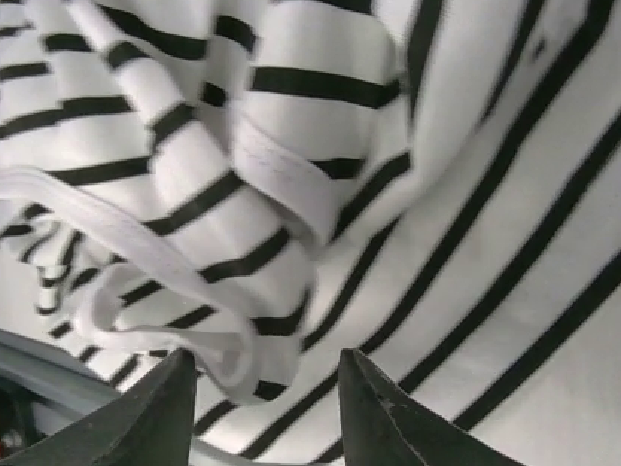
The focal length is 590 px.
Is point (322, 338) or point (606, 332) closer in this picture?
point (606, 332)

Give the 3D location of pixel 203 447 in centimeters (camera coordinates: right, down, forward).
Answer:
(-4.9, 9.8, 25.9)

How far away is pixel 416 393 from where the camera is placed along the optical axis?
6.94 inches

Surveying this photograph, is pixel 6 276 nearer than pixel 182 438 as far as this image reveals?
No

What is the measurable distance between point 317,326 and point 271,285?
0.053 meters

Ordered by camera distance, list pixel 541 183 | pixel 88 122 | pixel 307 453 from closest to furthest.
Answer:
pixel 541 183
pixel 88 122
pixel 307 453

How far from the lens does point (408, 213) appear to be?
0.547 feet

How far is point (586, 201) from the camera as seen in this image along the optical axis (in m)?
0.138

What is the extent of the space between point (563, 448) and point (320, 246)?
0.082 metres

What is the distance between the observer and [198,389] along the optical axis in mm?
202

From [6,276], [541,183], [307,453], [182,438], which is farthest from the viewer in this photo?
[6,276]

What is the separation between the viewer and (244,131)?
0.431 ft

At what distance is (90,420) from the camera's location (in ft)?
0.307

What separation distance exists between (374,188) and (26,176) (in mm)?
113

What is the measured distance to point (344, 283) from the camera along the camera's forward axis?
0.600ft

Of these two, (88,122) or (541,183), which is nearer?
(541,183)

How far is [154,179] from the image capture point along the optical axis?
0.160m

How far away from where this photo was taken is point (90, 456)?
0.078 m

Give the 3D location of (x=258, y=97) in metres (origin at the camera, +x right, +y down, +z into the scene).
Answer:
(-0.011, -0.029, 0.129)

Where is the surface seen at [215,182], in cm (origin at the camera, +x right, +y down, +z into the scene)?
(-2.2, -1.2, 13.6)

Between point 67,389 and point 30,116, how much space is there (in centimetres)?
21.7

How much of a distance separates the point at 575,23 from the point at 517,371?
85mm

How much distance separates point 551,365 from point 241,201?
8.8 cm
